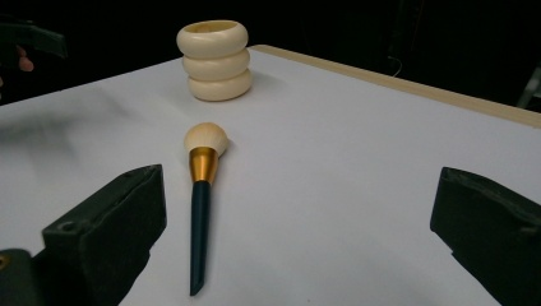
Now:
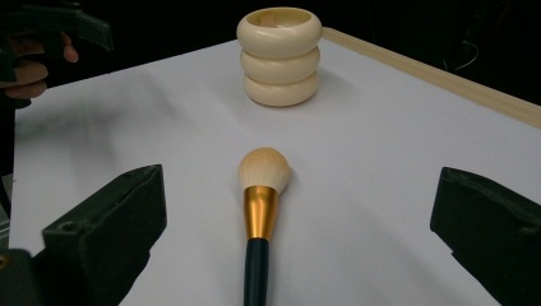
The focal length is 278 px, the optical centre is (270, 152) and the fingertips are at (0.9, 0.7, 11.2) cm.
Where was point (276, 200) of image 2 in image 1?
[215, 157]
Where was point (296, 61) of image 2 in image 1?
[229, 60]
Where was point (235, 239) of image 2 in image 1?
[184, 191]
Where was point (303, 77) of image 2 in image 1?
[237, 73]
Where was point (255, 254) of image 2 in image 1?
[199, 192]
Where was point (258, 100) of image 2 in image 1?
[201, 96]
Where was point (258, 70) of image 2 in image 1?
[198, 70]
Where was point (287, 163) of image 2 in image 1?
[226, 135]
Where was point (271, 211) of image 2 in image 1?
[212, 163]
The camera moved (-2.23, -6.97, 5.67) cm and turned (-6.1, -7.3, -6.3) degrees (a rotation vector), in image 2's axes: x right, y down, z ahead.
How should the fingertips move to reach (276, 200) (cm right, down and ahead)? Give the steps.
Match in image 1: (215, 157)
Lens distortion: small
With the camera's turn undone = (215, 157) rotated by (6.1, 7.3, 6.3) degrees = (252, 123)
Shift in y = 123 - 200 = -77 px
Pixels from centre = 123 - 152 = -29 px
Depth = (focal length × move down - pixels from centre × move ahead) / shift = (278 × (-6.97) - (-29) × 5.67) / (-77) = (-1937.66 - (-164.43)) / (-77) = -1773.23 / (-77) = 23.0 cm
Right of the camera = (x - centre x) × depth / focal length = (276 - 270) × 23.0 / 278 = 0.5 cm
Down from the camera = (y - centre y) × depth / focal length = (200 - 152) × 23.0 / 278 = 4.0 cm
From the fingertips = (right, down, depth) - fingertips = (0.5, 4.0, 23.0) - (0.9, 0.7, 11.2) = (-0.4, 3.3, 11.8) cm
Between the fingers? no
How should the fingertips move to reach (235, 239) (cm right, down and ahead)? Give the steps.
Match in image 1: (184, 191)
Lens distortion: small
With the camera's turn undone = (184, 191) rotated by (6.1, 7.3, 6.3) degrees = (220, 153)
Shift in y = 153 - 239 = -86 px
Pixels from centre = 153 - 152 = 1 px
Depth = (focal length × move down - pixels from centre × move ahead) / shift = (278 × (-6.97) - 1 × 5.67) / (-86) = (-1937.66 - 5.67) / (-86) = -1943.33 / (-86) = 22.6 cm
Right of the camera = (x - centre x) × depth / focal length = (235 - 270) × 22.6 / 278 = -2.8 cm
Down from the camera = (y - centre y) × depth / focal length = (239 - 152) × 22.6 / 278 = 7.1 cm
From the fingertips = (right, down, depth) - fingertips = (-2.8, 7.1, 22.6) - (0.9, 0.7, 11.2) = (-3.7, 6.4, 11.4) cm
Between the fingers? no
